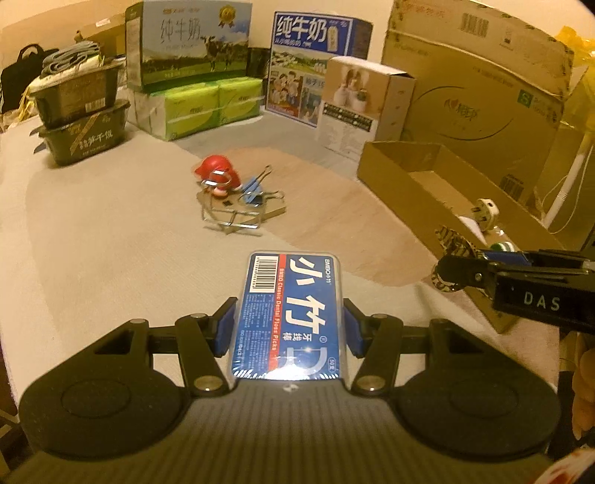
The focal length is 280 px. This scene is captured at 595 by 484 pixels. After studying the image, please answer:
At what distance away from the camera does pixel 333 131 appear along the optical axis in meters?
0.505

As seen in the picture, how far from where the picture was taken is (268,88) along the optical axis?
64.7 centimetres

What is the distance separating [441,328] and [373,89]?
435 mm

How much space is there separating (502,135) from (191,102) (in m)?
0.610

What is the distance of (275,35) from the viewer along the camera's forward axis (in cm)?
54.9

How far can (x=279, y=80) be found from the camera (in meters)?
0.616

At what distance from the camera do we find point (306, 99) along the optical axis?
59.5 cm

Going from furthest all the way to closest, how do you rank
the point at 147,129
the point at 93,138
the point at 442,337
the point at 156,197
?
the point at 147,129
the point at 93,138
the point at 156,197
the point at 442,337

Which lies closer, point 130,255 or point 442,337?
point 442,337

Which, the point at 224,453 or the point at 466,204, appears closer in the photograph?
the point at 224,453

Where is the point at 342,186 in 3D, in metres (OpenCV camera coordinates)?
(0.082, -0.075, 0.421)

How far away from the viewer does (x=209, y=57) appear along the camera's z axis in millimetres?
501

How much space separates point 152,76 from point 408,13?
533mm

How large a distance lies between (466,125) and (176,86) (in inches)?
23.41

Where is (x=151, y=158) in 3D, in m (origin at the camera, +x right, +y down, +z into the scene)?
(-0.245, -0.135, 0.434)

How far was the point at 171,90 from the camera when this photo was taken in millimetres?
467

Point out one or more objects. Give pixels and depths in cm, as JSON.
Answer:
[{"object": "blue dental floss pick box", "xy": [293, 312], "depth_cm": 12.2}]

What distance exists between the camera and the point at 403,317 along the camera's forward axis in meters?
0.250
